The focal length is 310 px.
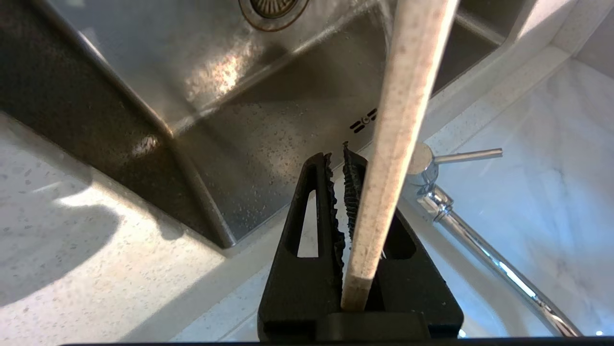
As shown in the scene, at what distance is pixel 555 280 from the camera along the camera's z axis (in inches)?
15.70

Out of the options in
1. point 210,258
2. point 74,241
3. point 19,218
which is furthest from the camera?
point 210,258

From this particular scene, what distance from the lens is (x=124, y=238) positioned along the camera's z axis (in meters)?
0.23

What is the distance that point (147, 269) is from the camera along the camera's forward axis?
27.2cm

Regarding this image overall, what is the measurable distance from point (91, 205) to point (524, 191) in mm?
532

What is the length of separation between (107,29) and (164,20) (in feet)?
0.20

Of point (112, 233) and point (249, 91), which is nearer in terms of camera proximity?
point (112, 233)

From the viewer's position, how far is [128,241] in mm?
232

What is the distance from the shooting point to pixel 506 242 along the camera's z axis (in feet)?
1.40

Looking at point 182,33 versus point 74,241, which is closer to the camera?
point 74,241

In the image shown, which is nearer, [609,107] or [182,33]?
[182,33]

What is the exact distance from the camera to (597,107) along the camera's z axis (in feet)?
1.66

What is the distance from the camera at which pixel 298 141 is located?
0.43m

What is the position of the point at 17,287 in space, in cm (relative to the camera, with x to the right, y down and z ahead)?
(-18.4, 7.2, 19.5)

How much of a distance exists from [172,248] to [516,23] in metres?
0.53

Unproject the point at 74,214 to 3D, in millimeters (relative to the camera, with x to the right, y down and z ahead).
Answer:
(-140, 25, 185)

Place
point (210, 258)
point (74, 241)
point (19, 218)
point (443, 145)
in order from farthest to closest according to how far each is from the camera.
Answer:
point (443, 145)
point (210, 258)
point (74, 241)
point (19, 218)

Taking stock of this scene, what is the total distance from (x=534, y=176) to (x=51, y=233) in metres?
0.58

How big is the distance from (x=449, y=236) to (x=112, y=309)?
0.41 metres

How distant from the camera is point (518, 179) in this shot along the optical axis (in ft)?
1.52

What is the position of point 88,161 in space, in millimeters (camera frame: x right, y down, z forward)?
(-140, -7, 197)

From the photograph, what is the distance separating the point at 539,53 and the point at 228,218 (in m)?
0.61

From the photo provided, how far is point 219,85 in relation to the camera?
0.45 m
